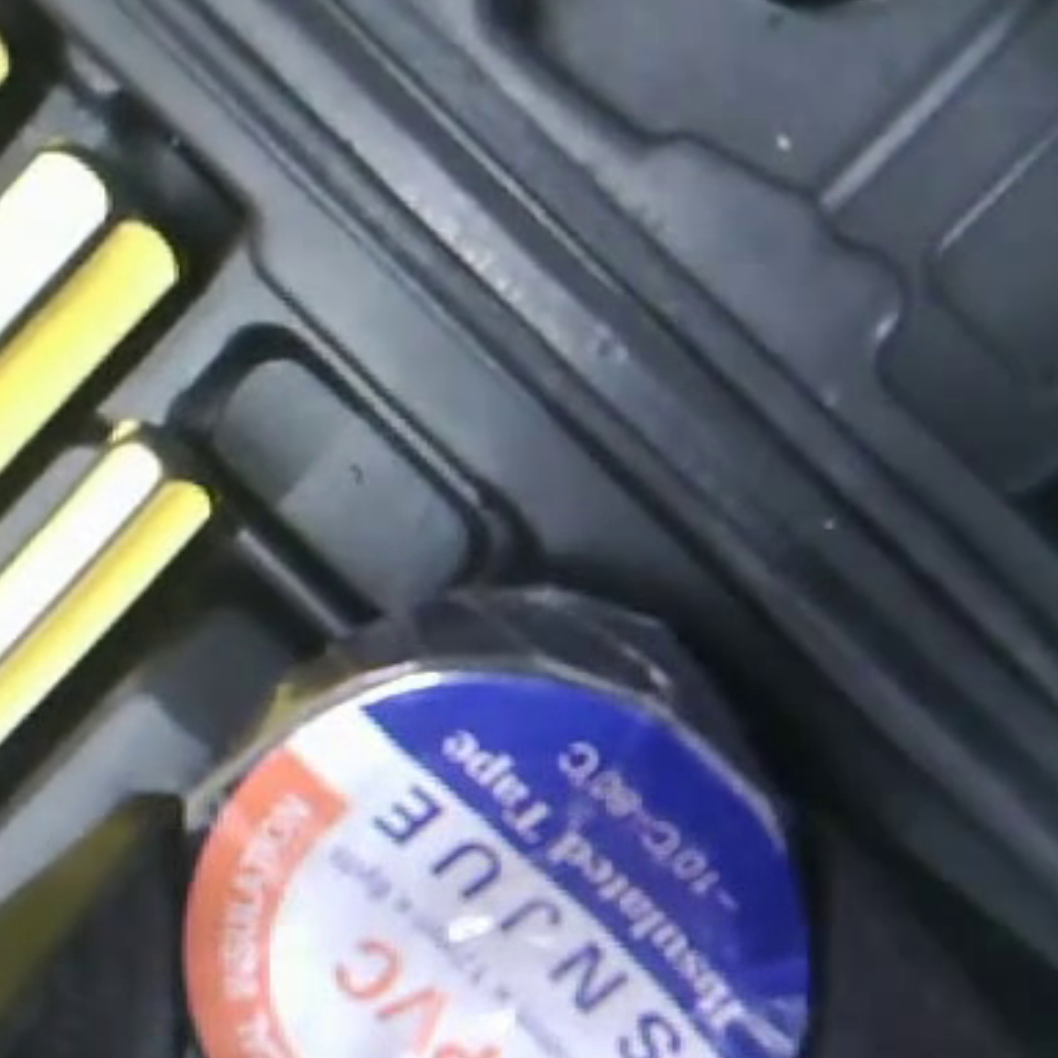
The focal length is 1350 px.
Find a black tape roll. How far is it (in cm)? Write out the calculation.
Position in the image: (500, 962)
Edge pixels: (185, 931), (809, 976)
Span in pixels = sqrt((809 - 185)^2 + (976 - 931)^2) = 626 px
True span ≈ 4.9 cm
Depth = focal length * true span / span in pixels = 1350 * 4.9 / 626 = 10.6 cm
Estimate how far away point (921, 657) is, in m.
0.12
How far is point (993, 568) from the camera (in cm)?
12.0
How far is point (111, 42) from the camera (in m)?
0.12
